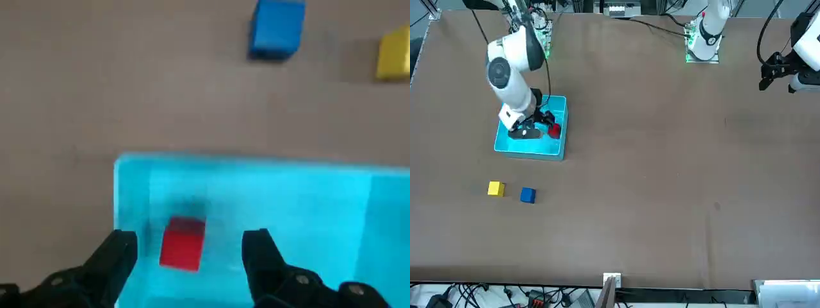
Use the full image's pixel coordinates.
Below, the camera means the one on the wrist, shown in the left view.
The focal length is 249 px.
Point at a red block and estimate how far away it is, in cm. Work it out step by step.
Location: (183, 242)
Endpoints: (179, 268), (186, 218)
Size in pixels = √((186 - 179)² + (268 - 218)²) = 50 px
Actual size ≈ 6.2 cm
Distance from the camera = focal length · actual size / size in pixels = 249 · 6.2 / 50 = 30.9 cm
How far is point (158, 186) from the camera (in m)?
0.333
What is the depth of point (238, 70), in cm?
30.9
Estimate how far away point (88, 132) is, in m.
0.324
